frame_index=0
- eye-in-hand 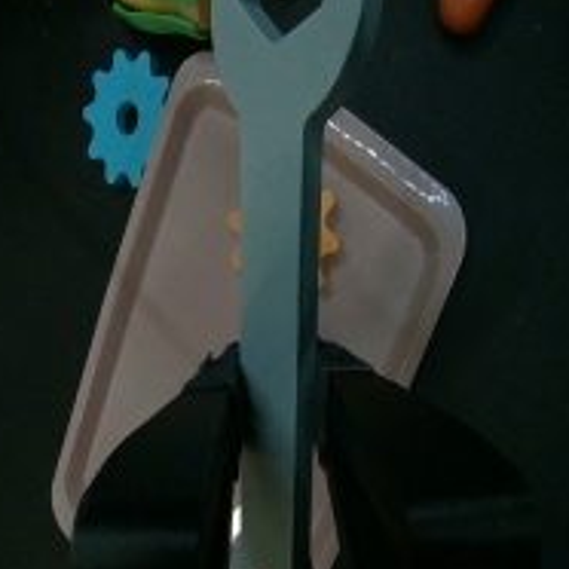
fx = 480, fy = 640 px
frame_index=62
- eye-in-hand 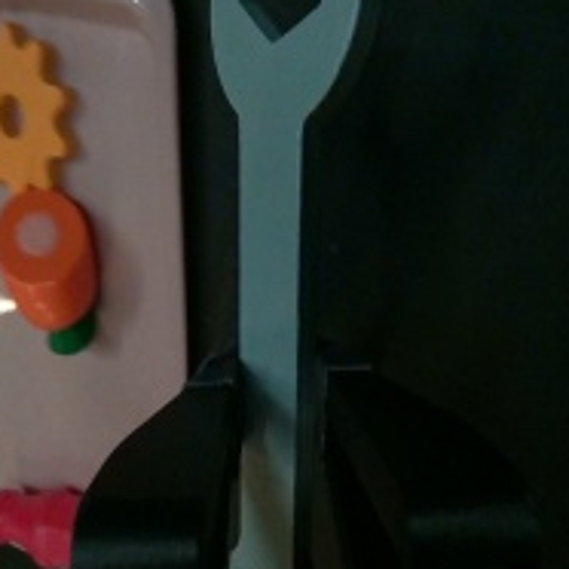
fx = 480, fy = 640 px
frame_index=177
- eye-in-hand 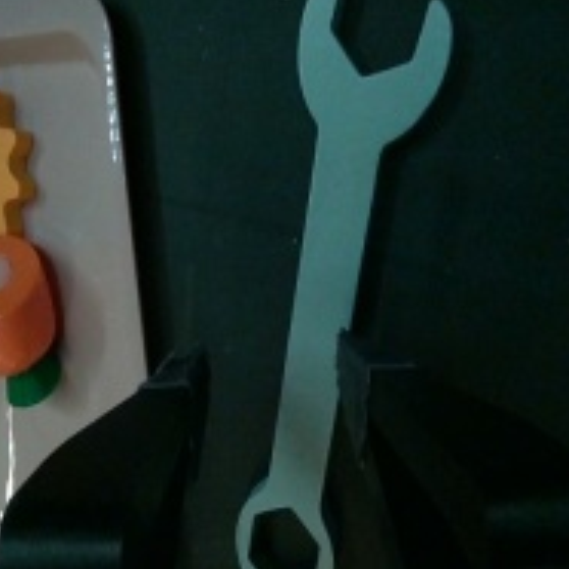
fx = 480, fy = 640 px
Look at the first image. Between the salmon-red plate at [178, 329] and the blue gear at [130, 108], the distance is 8.9 centimeters.
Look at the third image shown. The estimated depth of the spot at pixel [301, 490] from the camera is 15.1 centimeters.
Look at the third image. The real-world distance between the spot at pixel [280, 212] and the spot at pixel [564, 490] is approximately 9.5 centimeters.
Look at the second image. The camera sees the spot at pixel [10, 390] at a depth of 22.4 centimeters.
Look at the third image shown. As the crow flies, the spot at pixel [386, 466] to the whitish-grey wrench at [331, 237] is 5.0 centimeters.
